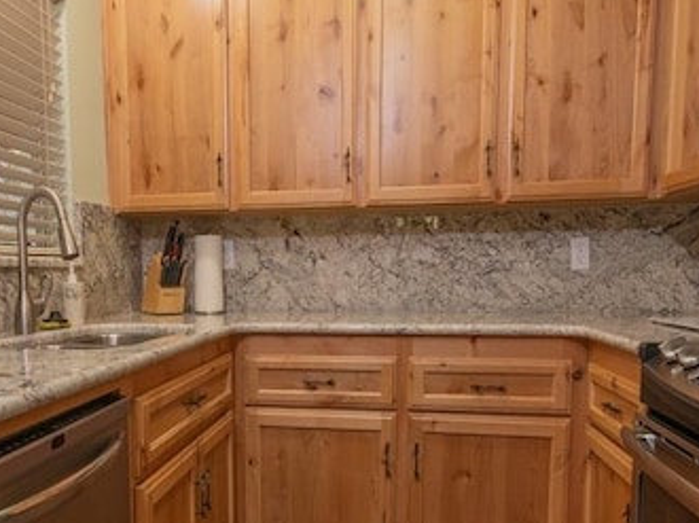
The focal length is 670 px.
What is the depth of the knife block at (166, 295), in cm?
254.5
